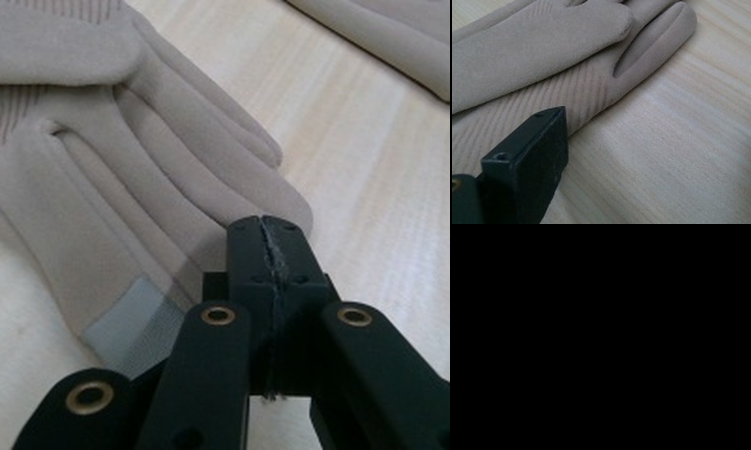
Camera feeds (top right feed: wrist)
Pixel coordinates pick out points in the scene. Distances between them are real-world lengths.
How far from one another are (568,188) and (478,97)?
46mm

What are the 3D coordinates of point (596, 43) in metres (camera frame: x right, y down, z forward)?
(-0.002, -0.028, 0.104)

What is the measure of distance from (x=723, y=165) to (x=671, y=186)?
0.022 m

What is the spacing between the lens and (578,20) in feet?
0.363

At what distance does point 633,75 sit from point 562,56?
31 mm

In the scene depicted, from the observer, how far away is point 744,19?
5.08 inches

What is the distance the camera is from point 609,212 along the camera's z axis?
3.82 inches

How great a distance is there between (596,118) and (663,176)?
1.49 inches

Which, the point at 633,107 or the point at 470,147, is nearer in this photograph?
the point at 470,147

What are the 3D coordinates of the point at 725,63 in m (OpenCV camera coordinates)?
(0.060, -0.024, 0.118)

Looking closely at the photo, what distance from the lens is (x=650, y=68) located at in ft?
0.382

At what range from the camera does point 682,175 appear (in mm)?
98

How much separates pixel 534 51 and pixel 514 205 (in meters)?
0.065

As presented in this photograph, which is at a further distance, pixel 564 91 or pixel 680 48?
pixel 680 48

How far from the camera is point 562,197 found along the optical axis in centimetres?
10.2

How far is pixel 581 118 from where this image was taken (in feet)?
0.354

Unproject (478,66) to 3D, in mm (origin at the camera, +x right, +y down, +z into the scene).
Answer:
(-48, -18, 109)

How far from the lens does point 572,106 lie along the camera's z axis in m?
0.098

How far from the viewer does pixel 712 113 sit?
108 millimetres

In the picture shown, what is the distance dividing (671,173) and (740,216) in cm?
2.9
